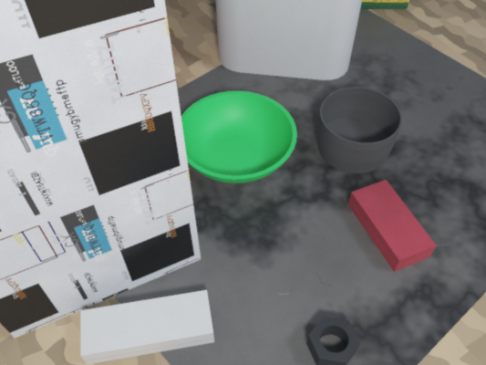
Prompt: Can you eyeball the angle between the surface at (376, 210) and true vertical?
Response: 90 degrees.

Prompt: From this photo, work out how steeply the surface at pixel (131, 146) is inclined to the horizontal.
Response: 90 degrees.

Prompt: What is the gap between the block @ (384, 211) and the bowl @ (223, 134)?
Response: 4.9 centimetres.

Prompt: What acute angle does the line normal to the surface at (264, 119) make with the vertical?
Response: 51 degrees.

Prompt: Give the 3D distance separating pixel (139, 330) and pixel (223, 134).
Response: 17.0 centimetres.

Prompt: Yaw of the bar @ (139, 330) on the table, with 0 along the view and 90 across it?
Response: 80 degrees.

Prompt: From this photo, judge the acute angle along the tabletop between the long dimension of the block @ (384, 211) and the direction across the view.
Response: 67 degrees.

